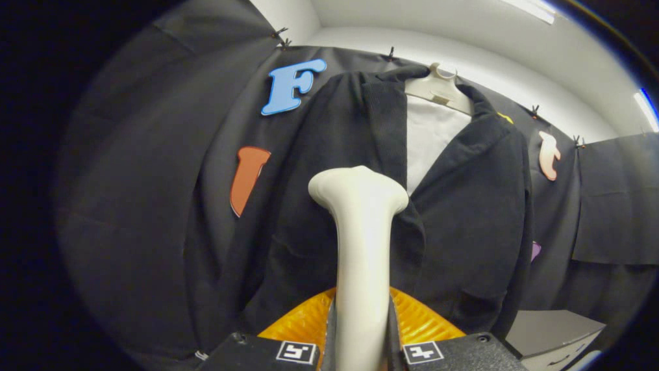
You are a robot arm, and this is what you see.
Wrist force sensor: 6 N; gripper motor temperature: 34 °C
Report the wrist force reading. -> The wrist force sensor reads 6 N.
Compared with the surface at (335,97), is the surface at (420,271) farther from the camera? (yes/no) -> No
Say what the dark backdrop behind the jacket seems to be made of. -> Black fabric.
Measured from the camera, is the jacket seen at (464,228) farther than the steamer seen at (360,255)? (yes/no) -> Yes
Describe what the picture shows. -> A gripper with orange fingers holds a cream-coloured handheld tool in front of a dark jacket on a hanger, with black fabric and colourful letters behind it.
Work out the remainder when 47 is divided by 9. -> The remainder is 2.
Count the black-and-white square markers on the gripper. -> There are two black-and-white square markers on the gripper.
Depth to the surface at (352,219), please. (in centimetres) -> 14.0
